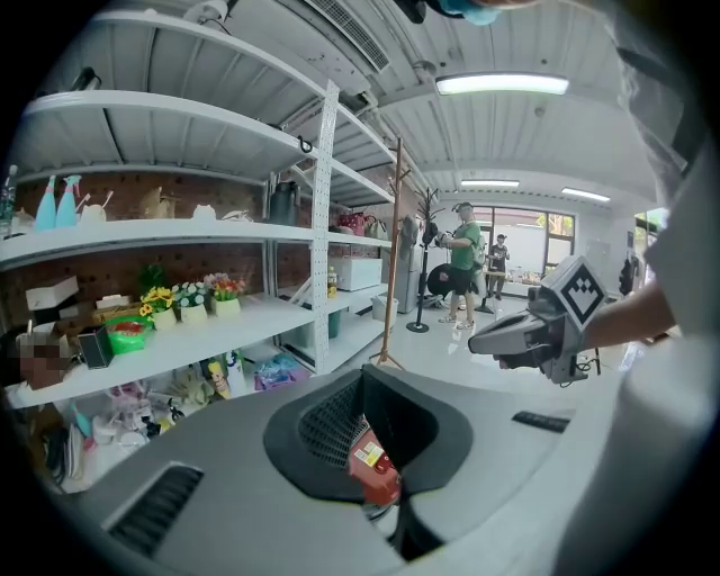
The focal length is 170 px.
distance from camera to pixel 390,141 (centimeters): 190
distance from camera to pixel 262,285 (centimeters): 125
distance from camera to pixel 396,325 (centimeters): 215
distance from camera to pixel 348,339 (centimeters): 146
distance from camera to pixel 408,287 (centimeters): 246
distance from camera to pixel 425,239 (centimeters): 190
